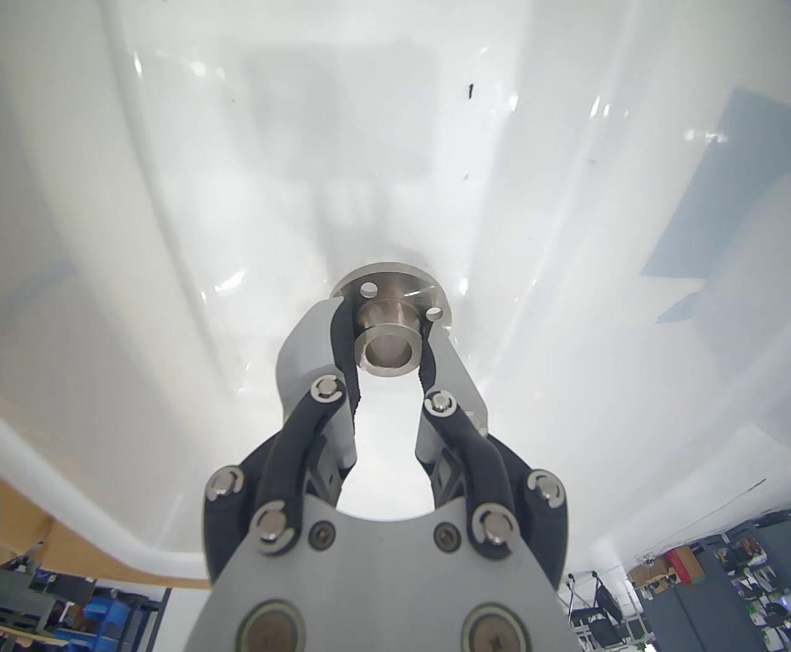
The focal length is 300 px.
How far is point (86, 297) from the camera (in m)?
0.138
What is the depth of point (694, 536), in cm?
311.8
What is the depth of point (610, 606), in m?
3.291
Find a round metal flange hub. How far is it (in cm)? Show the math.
Position in the image: (397, 299)
Edges: (377, 263), (415, 368)
Apparent size = sqrt((415 - 377)^2 + (368 - 263)^2) = 112 px
True size ≈ 4.9 cm
Depth = focal length * true size / apparent size = 300 * 4.9 / 112 = 13.1 cm
